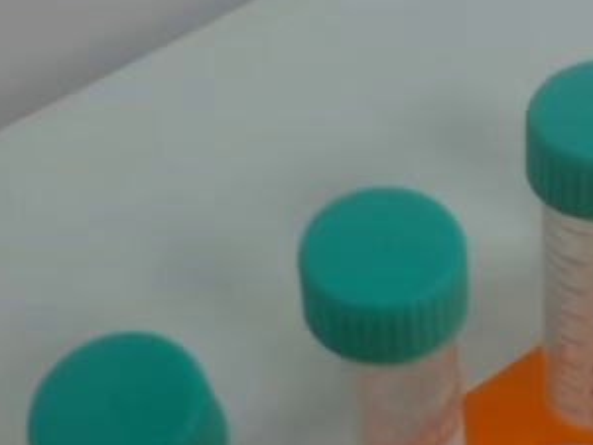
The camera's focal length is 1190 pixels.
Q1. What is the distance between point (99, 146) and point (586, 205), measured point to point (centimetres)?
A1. 28.5 cm.

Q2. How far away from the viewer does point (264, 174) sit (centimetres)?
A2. 37.0 cm.

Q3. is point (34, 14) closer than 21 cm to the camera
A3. Nope.

